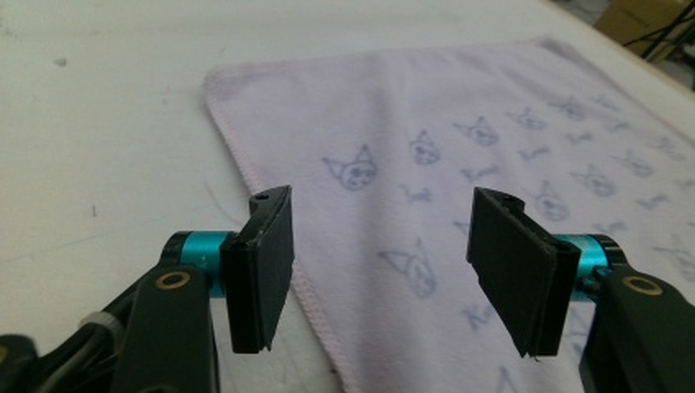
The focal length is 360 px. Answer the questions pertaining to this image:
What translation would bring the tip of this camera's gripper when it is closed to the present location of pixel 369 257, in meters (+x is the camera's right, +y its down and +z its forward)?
(-0.001, 0.020, 0.039)

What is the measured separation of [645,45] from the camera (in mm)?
2172

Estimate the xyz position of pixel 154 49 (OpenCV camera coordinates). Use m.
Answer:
(-0.112, -0.085, 0.207)

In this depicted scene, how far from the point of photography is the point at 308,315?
12.9 centimetres

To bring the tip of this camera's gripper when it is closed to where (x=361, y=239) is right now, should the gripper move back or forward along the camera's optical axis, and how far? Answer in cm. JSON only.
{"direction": "forward", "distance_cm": 4.4}

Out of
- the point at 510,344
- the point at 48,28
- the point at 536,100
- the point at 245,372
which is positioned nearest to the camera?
the point at 245,372

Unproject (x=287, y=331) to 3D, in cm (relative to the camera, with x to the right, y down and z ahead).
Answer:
(-2.1, 4.8, 12.4)

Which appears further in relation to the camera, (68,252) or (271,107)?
(271,107)

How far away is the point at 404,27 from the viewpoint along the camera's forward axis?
1.009 feet

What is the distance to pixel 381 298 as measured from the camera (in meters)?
0.141

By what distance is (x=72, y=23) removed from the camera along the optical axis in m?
0.205

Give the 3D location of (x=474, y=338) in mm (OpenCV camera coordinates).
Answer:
(51, 57, 140)

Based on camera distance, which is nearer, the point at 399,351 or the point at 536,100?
the point at 399,351

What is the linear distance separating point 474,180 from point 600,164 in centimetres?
11.3

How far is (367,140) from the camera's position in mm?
200

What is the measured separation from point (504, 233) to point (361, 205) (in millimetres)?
89

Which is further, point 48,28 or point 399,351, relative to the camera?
point 48,28

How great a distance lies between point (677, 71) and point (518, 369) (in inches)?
122.27

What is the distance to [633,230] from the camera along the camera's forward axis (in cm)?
20.6

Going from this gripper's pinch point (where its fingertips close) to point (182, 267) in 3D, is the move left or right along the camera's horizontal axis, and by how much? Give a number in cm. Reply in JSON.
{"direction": "left", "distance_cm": 4.2}

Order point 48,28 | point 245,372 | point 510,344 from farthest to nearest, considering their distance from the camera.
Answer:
point 48,28, point 510,344, point 245,372

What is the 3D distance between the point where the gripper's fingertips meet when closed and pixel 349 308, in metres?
0.044

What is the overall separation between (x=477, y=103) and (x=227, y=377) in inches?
9.11

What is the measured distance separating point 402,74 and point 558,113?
0.424ft

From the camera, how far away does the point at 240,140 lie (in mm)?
177

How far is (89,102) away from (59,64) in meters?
0.035

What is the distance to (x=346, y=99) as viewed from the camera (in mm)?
220
